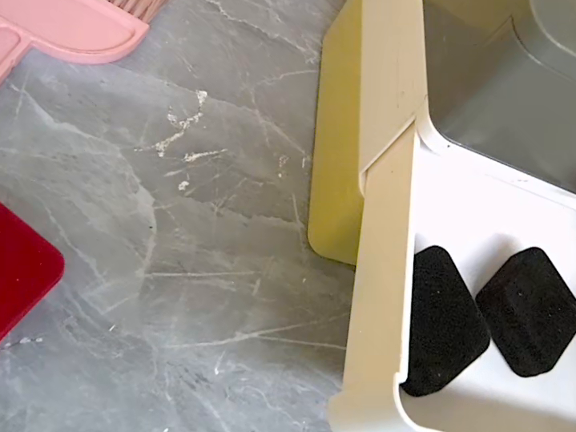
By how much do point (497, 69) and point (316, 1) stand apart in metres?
0.29

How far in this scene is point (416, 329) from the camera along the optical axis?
262 mm

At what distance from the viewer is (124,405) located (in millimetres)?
293

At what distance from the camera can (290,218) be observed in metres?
0.38

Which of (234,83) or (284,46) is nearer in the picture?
(234,83)

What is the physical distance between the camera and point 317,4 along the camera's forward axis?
47.6cm

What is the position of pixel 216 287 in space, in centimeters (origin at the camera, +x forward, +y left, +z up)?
(33.6, 4.0, -3.9)

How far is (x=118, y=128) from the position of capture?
0.35 m

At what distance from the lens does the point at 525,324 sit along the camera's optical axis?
288mm

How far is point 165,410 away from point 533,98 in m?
0.23

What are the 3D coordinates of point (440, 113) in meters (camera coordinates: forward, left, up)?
(0.252, -0.075, 0.047)

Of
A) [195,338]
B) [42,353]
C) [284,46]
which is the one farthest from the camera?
[284,46]

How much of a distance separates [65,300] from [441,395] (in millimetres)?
201

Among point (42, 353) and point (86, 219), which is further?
point (86, 219)

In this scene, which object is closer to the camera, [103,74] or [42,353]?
[42,353]

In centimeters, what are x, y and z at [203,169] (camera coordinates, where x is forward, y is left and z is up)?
(36.3, 5.3, 3.0)

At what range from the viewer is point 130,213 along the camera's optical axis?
0.33m

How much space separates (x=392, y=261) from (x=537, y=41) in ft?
0.35

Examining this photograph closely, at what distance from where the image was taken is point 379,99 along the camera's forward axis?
31.5 centimetres

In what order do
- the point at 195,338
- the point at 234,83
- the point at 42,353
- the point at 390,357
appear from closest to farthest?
the point at 390,357, the point at 42,353, the point at 195,338, the point at 234,83

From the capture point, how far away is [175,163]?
357mm

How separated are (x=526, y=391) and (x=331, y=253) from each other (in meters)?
0.14

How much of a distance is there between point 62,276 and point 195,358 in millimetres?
81
